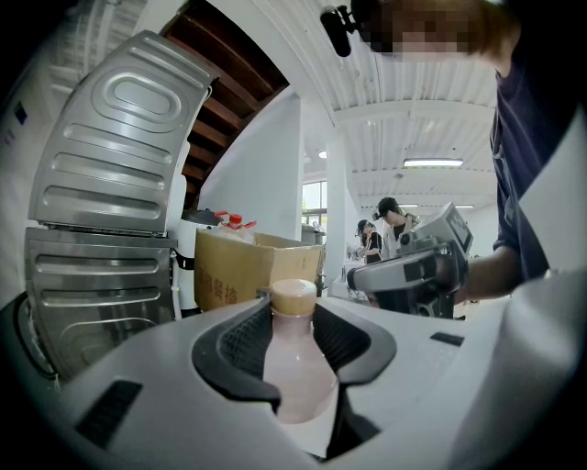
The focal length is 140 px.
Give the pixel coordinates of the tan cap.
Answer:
(295, 296)

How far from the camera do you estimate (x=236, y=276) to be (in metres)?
0.495

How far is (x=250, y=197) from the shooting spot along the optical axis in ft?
4.337

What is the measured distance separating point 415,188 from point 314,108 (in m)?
4.094

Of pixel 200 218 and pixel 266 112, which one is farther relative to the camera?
pixel 266 112

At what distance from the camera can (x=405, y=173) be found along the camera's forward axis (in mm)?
2542

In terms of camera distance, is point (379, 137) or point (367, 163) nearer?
point (379, 137)

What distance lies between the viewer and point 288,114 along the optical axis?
1.177 metres

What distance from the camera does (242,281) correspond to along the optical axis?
48.1 centimetres

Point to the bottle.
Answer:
[295, 368]

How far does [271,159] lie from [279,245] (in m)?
0.852

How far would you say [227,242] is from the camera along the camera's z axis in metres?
0.527

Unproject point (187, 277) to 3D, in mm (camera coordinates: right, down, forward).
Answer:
(-820, 344, 906)

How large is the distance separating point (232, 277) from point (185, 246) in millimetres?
746

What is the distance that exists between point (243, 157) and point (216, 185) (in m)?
0.577

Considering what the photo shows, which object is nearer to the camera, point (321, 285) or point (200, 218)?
point (321, 285)

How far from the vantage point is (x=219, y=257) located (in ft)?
1.792

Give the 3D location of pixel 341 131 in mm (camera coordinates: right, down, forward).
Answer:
(739, -1537, 1743)

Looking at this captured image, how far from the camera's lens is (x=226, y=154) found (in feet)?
5.494
